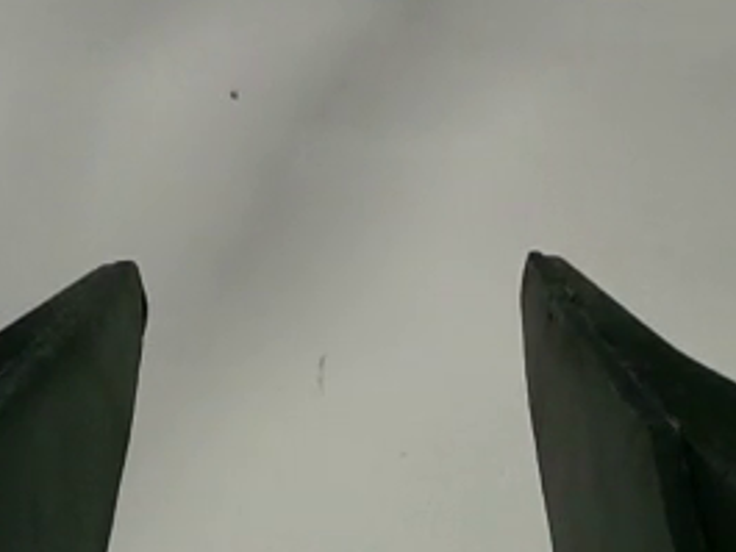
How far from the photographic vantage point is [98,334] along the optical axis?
126 millimetres

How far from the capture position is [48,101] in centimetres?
60.2

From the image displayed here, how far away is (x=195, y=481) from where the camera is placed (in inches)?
17.91

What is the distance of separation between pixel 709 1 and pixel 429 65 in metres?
0.114

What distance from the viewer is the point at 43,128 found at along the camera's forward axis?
1.965 feet

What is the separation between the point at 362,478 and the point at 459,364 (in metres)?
0.056

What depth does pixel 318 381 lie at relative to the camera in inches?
16.64

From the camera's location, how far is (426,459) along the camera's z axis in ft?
1.256

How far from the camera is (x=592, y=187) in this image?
360 mm

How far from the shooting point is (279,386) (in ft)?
1.428

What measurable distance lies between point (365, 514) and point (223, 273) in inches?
5.12

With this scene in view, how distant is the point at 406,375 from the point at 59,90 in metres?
0.303

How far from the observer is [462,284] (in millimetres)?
388

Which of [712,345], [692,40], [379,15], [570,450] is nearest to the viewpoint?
[570,450]

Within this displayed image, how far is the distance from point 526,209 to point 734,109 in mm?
78

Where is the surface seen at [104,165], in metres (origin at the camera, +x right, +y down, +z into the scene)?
(-0.133, -0.056, 0.552)

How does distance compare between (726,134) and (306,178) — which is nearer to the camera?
(726,134)

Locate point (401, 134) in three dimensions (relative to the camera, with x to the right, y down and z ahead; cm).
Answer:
(1.3, -5.5, 42.2)

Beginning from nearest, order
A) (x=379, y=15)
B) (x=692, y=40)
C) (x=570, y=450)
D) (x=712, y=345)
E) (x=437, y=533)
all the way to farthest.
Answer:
(x=570, y=450) → (x=712, y=345) → (x=692, y=40) → (x=437, y=533) → (x=379, y=15)

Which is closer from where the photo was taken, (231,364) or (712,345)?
(712,345)

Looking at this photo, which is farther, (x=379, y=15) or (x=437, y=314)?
(x=379, y=15)

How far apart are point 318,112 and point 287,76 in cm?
3.0

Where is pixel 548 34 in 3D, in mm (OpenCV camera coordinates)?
(64, -86, 385)
